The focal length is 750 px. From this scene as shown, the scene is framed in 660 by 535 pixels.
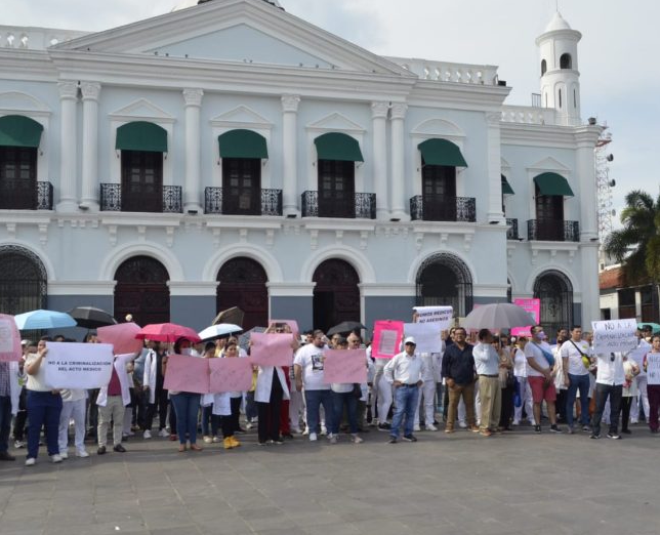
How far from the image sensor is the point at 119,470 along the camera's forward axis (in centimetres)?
1001

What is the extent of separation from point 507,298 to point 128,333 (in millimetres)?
15754

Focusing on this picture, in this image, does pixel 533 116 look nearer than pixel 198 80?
No

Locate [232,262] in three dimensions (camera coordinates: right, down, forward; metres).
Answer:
(-2.95, -0.14, 22.86)

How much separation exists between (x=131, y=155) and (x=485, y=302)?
39.1 feet

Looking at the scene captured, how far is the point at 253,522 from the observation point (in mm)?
7077

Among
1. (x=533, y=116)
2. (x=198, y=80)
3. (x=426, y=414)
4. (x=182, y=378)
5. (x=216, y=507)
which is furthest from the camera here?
(x=533, y=116)

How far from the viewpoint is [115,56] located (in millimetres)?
21930

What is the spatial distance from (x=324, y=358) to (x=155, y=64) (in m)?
13.2

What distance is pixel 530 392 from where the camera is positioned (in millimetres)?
14241

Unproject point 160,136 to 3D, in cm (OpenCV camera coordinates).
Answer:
(-495, -382, 2217)

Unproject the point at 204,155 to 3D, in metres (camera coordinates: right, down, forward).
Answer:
(-3.77, -3.37, 22.79)

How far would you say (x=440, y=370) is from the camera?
14457 mm

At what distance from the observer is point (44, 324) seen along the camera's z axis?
45.0 feet

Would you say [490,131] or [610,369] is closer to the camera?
[610,369]

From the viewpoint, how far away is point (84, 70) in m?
21.9

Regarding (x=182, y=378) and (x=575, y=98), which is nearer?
(x=182, y=378)

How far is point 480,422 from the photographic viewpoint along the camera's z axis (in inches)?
516

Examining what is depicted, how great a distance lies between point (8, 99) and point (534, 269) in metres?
17.9

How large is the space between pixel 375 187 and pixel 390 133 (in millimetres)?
1857

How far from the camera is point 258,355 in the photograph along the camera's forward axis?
1225 centimetres

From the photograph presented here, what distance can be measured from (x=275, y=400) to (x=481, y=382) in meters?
3.53

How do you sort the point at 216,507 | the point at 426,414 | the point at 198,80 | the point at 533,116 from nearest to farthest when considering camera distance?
the point at 216,507 → the point at 426,414 → the point at 198,80 → the point at 533,116
